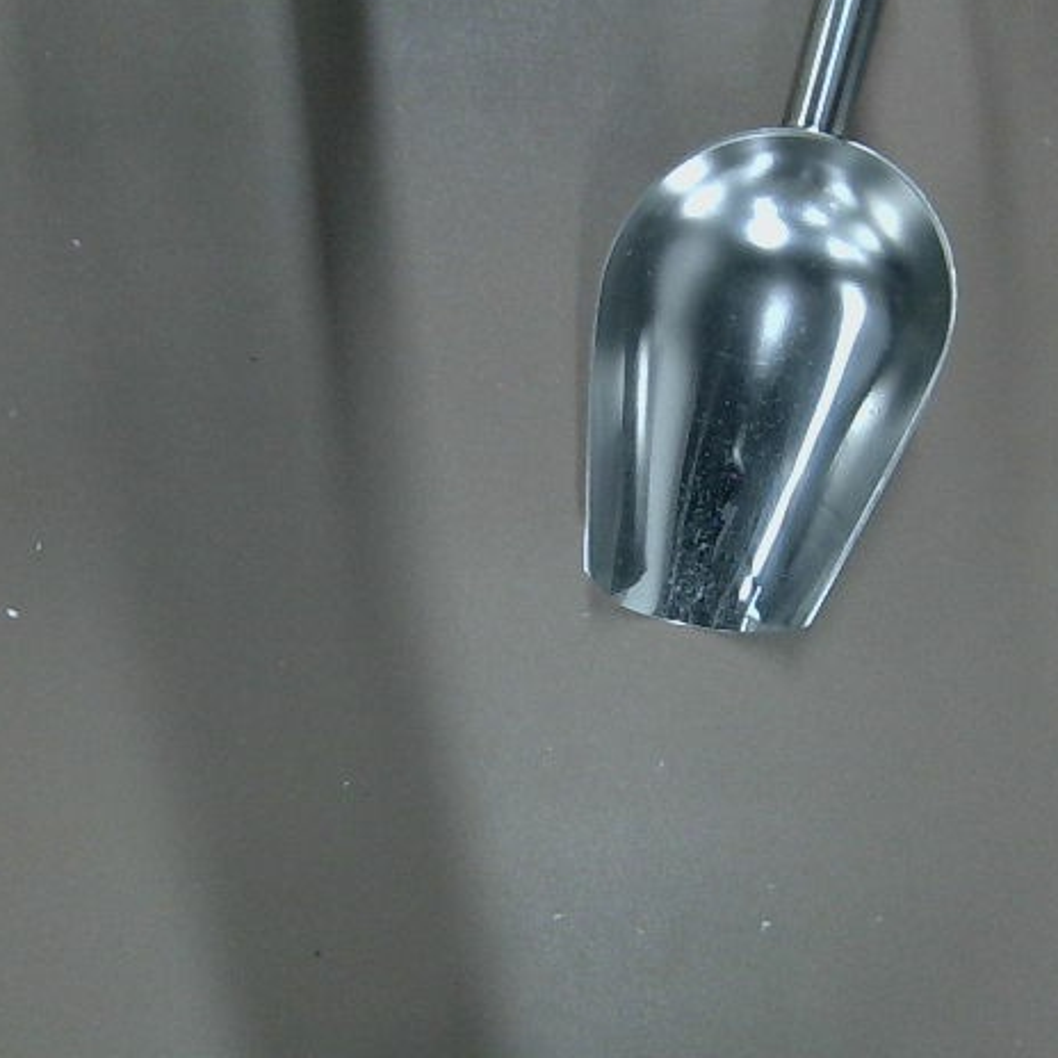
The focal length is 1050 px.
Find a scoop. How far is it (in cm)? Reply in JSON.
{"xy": [767, 400], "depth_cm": 29.8}
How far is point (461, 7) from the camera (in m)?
0.318
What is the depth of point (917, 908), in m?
0.340
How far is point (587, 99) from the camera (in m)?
0.319
